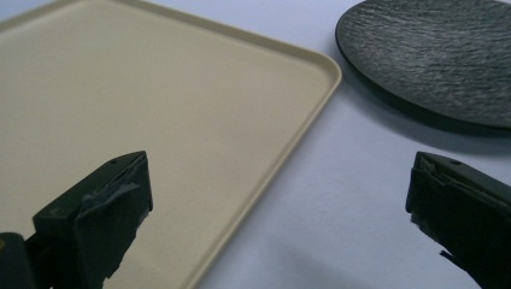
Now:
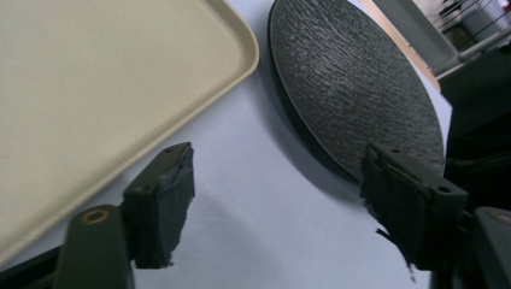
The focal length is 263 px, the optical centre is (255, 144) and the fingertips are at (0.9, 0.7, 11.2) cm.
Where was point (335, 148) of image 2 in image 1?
[448, 108]
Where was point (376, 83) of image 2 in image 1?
[474, 41]
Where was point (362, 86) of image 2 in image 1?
[456, 50]
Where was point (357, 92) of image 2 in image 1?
[453, 57]
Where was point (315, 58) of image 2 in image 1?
[392, 50]
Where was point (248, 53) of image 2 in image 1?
[331, 71]
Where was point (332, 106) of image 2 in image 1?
[428, 79]
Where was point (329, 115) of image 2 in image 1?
[428, 86]
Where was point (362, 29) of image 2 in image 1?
[430, 6]
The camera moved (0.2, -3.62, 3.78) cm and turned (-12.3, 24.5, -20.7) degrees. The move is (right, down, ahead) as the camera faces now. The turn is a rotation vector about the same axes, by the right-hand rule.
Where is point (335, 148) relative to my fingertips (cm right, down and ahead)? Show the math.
Same point in image 1: (448, 108)
Lens distortion: small
With the camera's turn undone = (448, 108) rotated by (12.3, -24.5, 20.7) degrees = (323, 103)
Parallax in y = 103 − 148 = -45 px
Pixels from centre = 103 − 144 = -41 px
Depth = (focal length × move down − pixels from centre × move ahead) ÷ parallax = (263 × (-3.62) − (-41) × 3.78) ÷ (-45) = (-952.06 − (-154.98)) ÷ (-45) = -797.08 ÷ (-45) = 17.7 cm
Right of the camera = (x − centre x) × depth ÷ focal length = (335 − 255) × 17.7 ÷ 263 = 5.4 cm
Down from the camera = (y − centre y) × depth ÷ focal length = (148 − 144) × 17.7 ÷ 263 = 0.3 cm
Offset = (right, down, depth) − fingertips = (5.4, 0.3, 17.7) − (0.9, 0.7, 11.2) = (4.5, -0.4, 6.5) cm
Between the fingers? no
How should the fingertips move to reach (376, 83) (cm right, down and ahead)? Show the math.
Same point in image 1: (474, 41)
Lens distortion: small
With the camera's turn undone = (474, 41) rotated by (12.3, -24.5, 20.7) degrees = (362, 59)
Parallax in y = 59 − 83 = -24 px
Pixels from centre = 59 − 144 = -85 px
Depth = (focal length × move down − pixels from centre × move ahead) ÷ parallax = (263 × (-3.62) − (-85) × 3.78) ÷ (-24) = (-952.06 − (-321.3)) ÷ (-24) = -630.76 ÷ (-24) = 26.3 cm
Right of the camera = (x − centre x) × depth ÷ focal length = (376 − 255) × 26.3 ÷ 263 = 12.1 cm
Down from the camera = (y − centre y) × depth ÷ focal length = (83 − 144) × 26.3 ÷ 263 = -6.1 cm
Offset = (right, down, depth) − fingertips = (12.1, -6.1, 26.3) − (0.9, 0.7, 11.2) = (11.2, -6.8, 15.1) cm
Between the fingers? no
